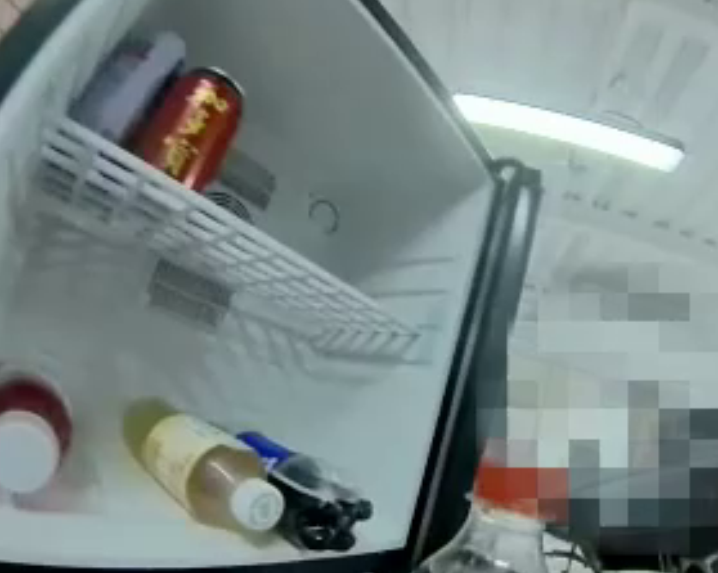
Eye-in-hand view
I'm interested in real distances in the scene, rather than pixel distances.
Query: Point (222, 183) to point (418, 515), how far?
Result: 0.42m.
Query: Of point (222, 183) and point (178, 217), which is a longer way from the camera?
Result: Point (222, 183).
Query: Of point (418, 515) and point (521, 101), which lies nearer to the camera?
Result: Point (418, 515).
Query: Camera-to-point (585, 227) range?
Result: 2.75m.
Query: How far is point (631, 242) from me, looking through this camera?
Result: 2.62m.
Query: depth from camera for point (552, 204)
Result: 2.85m.
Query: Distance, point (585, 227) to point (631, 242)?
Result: 0.39m.
